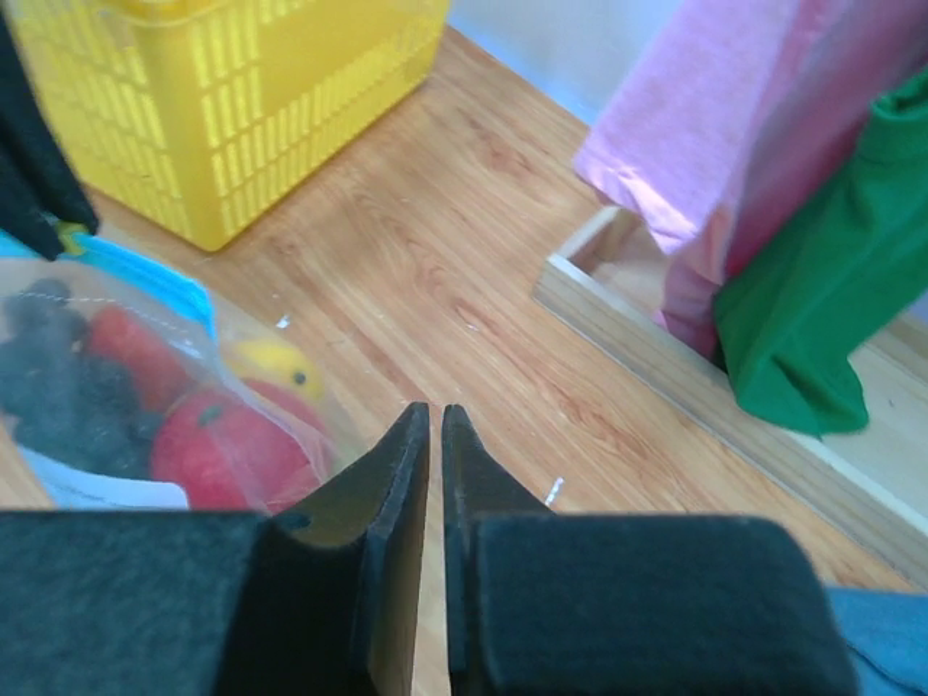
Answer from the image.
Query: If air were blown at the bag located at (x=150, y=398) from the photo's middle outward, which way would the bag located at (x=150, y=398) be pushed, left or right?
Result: left
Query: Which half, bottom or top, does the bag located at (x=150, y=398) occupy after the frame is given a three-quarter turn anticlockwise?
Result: top
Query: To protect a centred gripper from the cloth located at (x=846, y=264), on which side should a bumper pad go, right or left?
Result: right
